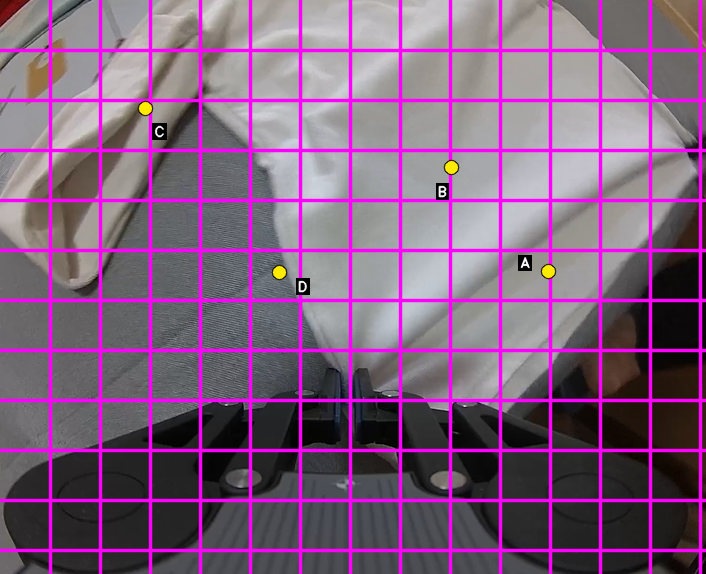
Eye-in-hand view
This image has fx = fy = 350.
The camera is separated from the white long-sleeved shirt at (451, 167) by 20.2 centimetres.
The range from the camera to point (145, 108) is 18.3 centimetres.
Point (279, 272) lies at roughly 18.9 centimetres from the camera.
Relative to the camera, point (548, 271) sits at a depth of 18.9 centimetres.
